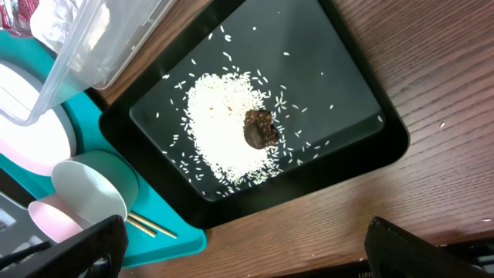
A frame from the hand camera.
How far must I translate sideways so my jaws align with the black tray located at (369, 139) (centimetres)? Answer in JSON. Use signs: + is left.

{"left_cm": -12.0}

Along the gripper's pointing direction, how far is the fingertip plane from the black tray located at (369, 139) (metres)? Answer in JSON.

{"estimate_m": 0.148}

